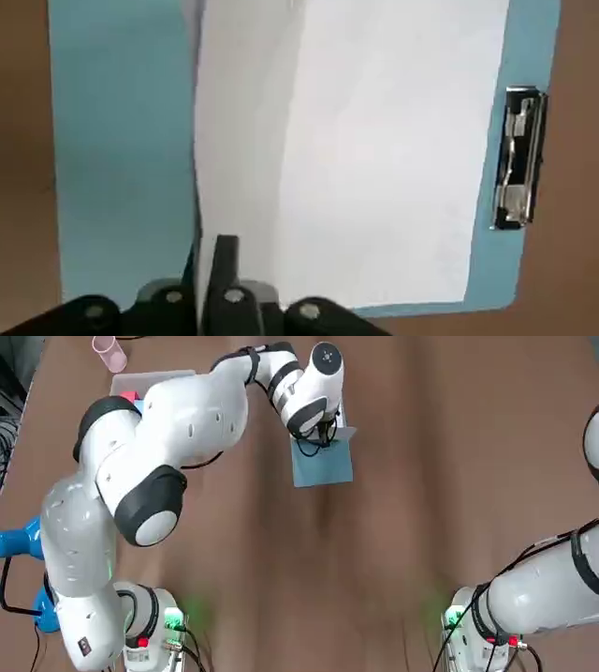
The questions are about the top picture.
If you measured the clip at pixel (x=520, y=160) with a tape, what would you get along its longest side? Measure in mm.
99mm
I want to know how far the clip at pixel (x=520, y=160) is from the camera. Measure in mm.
303mm
